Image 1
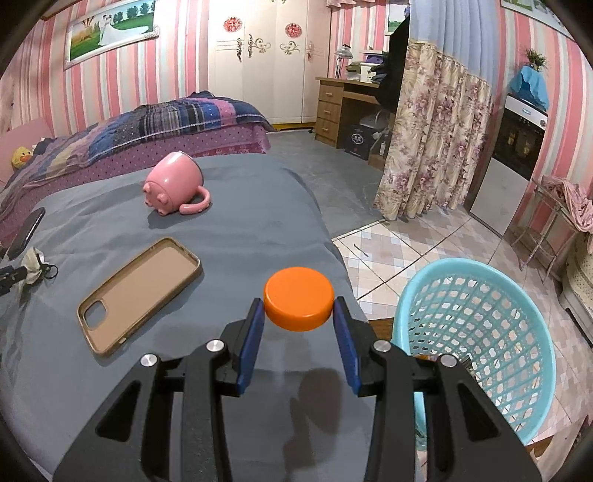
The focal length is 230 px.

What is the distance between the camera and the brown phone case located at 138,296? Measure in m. Estimated at 0.181 meters.
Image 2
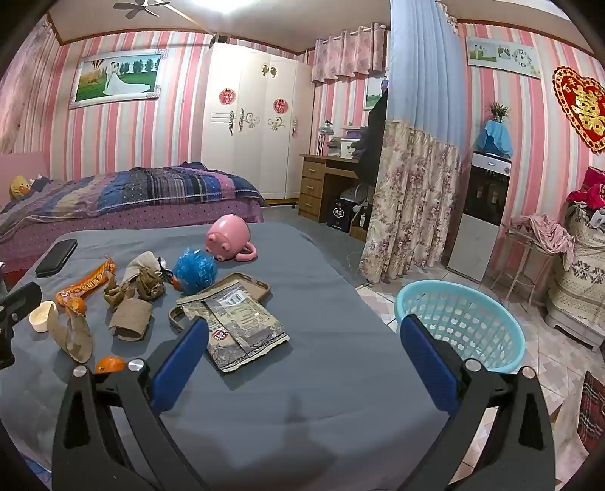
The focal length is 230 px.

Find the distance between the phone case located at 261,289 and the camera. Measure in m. Around 0.348 meters.
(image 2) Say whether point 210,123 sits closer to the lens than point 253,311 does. No
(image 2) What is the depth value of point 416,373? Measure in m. Looks like 0.217 meters.
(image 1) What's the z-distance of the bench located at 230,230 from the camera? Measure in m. It's 0.267 meters away.
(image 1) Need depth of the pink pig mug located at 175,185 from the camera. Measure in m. Maybe 0.268 meters.
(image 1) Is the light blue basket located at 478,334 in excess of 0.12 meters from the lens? Yes
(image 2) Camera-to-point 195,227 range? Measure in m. Point 195,227 sits about 0.548 meters away.
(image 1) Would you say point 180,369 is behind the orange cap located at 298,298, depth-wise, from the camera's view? No
